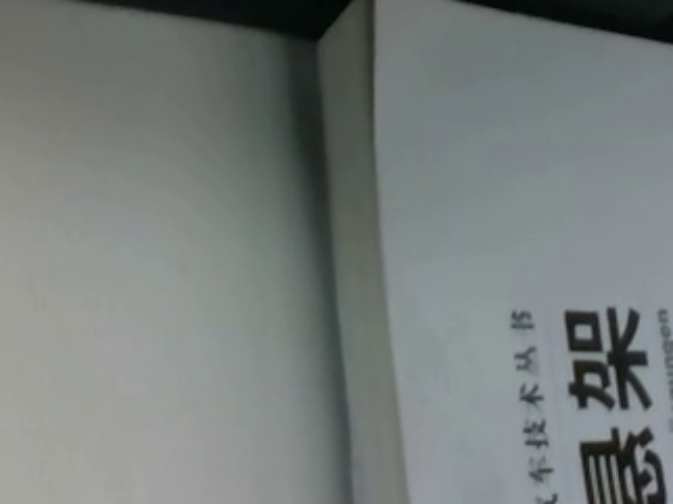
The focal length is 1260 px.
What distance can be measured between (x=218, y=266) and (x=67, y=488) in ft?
0.205

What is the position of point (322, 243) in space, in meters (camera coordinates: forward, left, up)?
(0.309, 0.003, 0.002)

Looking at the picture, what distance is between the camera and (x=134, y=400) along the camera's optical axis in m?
0.276

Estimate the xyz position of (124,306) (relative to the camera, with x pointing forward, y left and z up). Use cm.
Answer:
(28.3, 4.7, -1.2)

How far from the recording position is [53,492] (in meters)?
0.261

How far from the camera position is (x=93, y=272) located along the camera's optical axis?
283 mm

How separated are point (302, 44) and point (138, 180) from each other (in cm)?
6.0

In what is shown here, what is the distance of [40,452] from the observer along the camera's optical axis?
0.263 metres

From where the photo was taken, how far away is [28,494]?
0.259 m

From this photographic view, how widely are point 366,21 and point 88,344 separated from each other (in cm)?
9.7

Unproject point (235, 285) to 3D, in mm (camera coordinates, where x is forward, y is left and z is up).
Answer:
(295, 24, -8)

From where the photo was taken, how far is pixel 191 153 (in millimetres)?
304

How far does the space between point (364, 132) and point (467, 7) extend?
47mm

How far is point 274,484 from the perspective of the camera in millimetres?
282

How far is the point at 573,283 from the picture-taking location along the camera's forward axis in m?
0.301

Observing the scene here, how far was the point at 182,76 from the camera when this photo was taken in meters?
0.310

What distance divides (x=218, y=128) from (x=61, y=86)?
38mm
